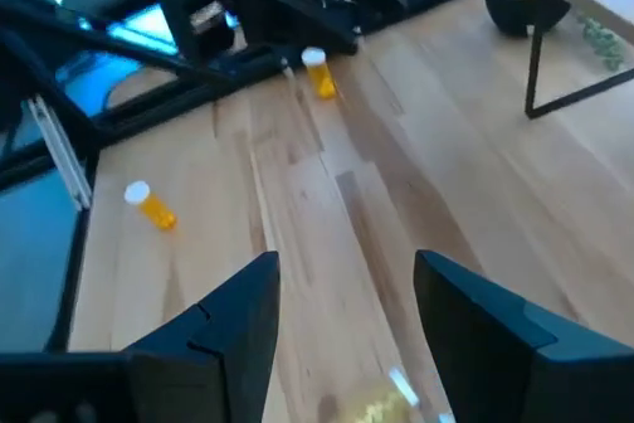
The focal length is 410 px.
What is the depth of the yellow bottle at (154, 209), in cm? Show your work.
True size ≈ 6.7 cm
Opposite edges: (129, 185), (172, 227)
Apparent size = √((172 − 129)² + (227 − 185)²) = 60 px
Distance = focal length × true size ÷ apparent size = 410 × 6.7 ÷ 60 = 45.8 cm
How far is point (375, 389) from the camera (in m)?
0.305
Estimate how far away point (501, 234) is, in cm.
34.6
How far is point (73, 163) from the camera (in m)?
0.541
